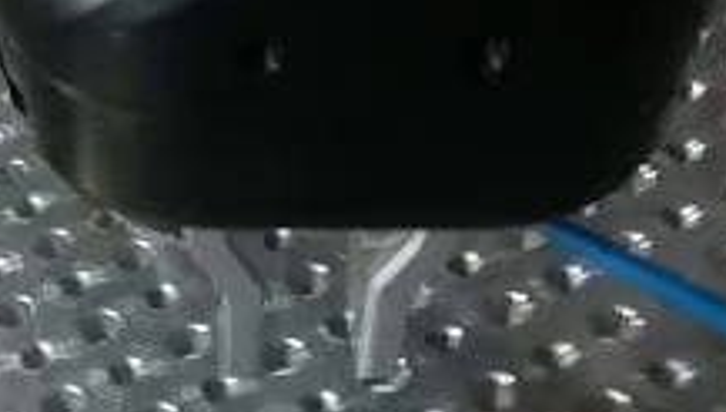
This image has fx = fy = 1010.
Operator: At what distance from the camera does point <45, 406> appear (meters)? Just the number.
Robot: 0.193
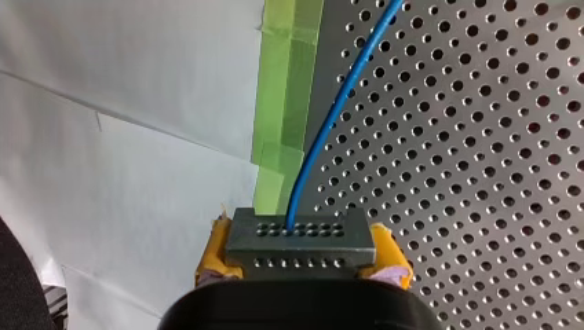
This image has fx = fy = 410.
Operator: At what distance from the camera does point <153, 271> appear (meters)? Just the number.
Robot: 0.507
